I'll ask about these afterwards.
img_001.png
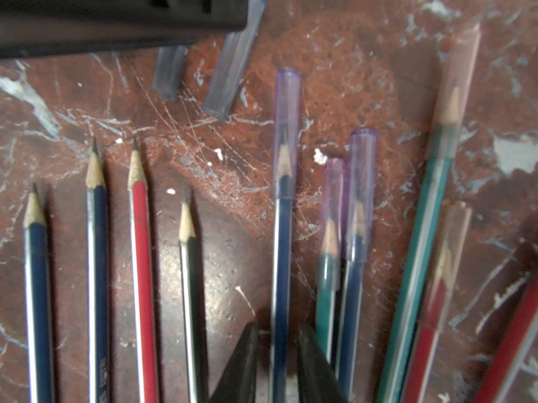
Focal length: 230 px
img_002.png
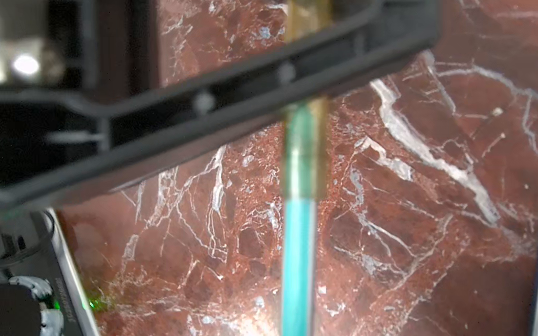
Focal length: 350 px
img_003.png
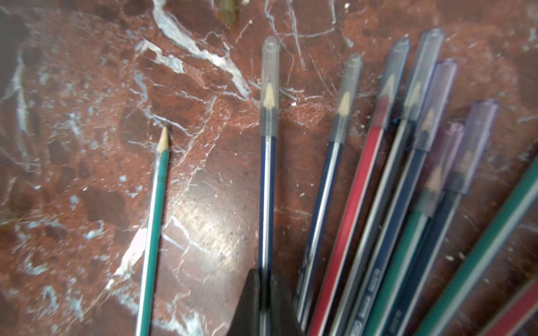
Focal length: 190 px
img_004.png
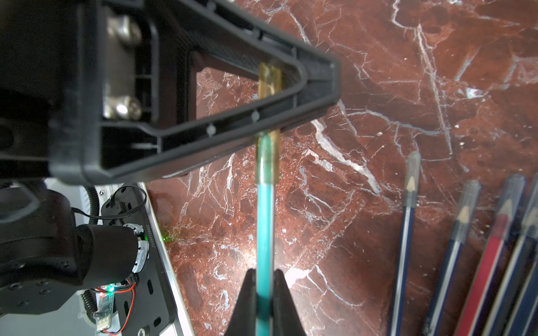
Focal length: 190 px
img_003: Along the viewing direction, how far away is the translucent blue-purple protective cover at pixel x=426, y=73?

10 cm

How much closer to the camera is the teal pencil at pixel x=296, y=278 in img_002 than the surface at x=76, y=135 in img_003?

5 cm

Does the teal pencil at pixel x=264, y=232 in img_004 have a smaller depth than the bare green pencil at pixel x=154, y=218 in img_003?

yes

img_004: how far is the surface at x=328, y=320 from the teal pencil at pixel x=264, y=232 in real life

13 cm

